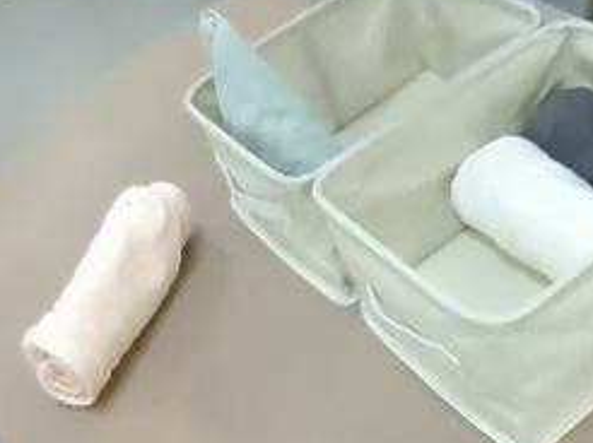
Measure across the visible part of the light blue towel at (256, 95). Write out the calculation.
Actual size ≈ 6.6 cm
Endpoints: (225, 126), (279, 74)
Apparent size = sqrt((279 - 225)^2 + (126 - 74)^2) = 75 px
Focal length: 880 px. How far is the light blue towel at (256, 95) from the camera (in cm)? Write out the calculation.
Depth = focal length * actual size / apparent size = 880 * 6.6 / 75 = 77.4 cm
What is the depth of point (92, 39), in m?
3.224
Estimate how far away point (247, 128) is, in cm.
74.7
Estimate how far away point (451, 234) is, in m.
0.757
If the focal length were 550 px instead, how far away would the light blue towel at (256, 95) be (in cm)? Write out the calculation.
Depth = focal length * actual size / apparent size = 550 * 6.6 / 75 = 48.4 cm
